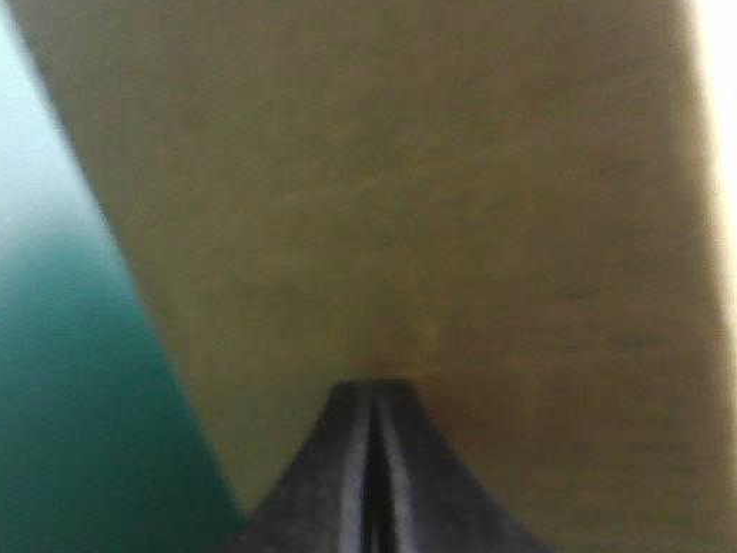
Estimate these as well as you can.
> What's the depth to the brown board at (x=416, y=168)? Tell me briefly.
From the lens, the brown board at (x=416, y=168) is about 11.2 cm away.
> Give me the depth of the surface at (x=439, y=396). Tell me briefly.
Along the camera's viewing axis, the surface at (x=439, y=396) is 12.8 cm out.
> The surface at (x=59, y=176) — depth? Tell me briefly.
The depth of the surface at (x=59, y=176) is 33.8 cm.
